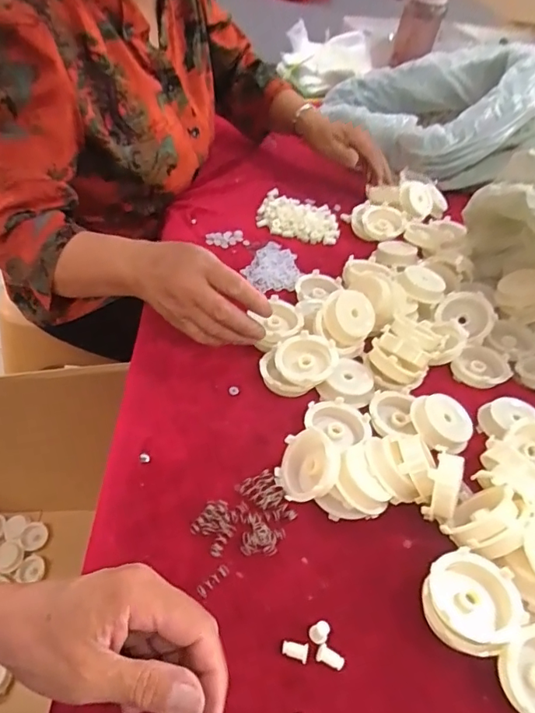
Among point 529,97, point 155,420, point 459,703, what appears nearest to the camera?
point 459,703

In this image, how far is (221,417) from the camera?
1.535 ft

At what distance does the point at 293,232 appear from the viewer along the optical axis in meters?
0.722

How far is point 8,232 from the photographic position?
53.6cm

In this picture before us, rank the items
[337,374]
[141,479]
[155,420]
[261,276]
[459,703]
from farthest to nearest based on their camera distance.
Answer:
[261,276] → [337,374] → [155,420] → [141,479] → [459,703]

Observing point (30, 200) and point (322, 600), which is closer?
point (322, 600)

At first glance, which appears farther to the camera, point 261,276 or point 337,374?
point 261,276

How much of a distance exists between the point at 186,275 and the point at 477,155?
0.622 meters

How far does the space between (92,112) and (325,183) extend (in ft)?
1.294

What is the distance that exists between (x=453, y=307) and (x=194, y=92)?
471 mm

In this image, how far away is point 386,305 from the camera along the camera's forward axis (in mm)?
560

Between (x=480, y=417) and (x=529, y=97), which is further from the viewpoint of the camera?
(x=529, y=97)

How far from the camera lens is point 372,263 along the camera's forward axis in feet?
2.171

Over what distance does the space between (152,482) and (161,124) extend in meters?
0.480

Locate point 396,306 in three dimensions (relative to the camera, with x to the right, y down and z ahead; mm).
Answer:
(131, -51, 561)

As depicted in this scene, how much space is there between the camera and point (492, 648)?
1.126 feet

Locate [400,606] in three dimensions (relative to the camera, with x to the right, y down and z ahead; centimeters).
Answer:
(9.2, 17.8, 36.8)

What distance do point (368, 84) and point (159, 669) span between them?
1032 millimetres

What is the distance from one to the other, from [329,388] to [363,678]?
244 millimetres

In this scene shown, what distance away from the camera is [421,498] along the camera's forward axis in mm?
411

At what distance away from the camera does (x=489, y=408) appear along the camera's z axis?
523 mm

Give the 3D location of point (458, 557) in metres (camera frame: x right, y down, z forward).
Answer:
(0.133, 0.144, 0.377)

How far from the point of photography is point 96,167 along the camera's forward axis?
608mm
